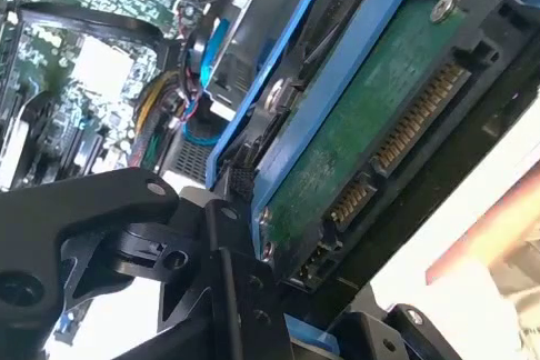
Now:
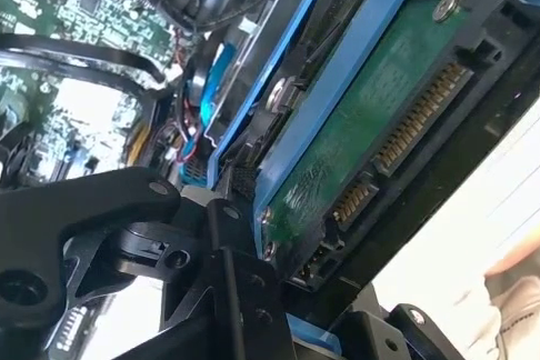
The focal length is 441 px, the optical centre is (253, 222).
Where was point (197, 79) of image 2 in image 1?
[197, 46]
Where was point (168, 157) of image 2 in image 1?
[171, 126]
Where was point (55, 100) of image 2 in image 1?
[71, 73]
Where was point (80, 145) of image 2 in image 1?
[93, 114]
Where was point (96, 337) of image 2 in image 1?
hidden
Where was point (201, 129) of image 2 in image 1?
[201, 90]
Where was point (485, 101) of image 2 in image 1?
on the gripper
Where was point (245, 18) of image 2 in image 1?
out of view
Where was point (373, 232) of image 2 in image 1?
on the gripper
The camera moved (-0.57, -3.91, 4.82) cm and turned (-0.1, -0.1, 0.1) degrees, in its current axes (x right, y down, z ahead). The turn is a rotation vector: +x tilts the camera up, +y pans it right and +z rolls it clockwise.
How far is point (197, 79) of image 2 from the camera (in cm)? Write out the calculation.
Match in image 1: (197, 46)
Lens distortion: small
Without the rotation = (197, 46) rotated by (0.1, 0.1, -0.1) degrees = (197, 45)
Parallax in y = 45 - 79 = -34 px
Pixels from centre = 45 - 222 = -177 px
Depth = (focal length * move down - pixels from centre * move ahead) / parallax = (441 * (-3.91) - (-177) * 4.82) / (-34) = (-1724.31 - (-853.14)) / (-34) = -871.17 / (-34) = 25.6 cm
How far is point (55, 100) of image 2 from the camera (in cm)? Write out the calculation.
Match in image 1: (71, 73)
Lens distortion: small
Without the rotation = (71, 73) rotated by (0.1, 0.1, -0.1) degrees = (72, 73)
Parallax in y = 73 - 100 = -27 px
Pixels from centre = 73 - 222 = -149 px
Depth = (focal length * move down - pixels from centre * move ahead) / parallax = (441 * (-3.91) - (-149) * 4.82) / (-27) = (-1724.31 - (-718.18)) / (-27) = -1006.13 / (-27) = 37.3 cm
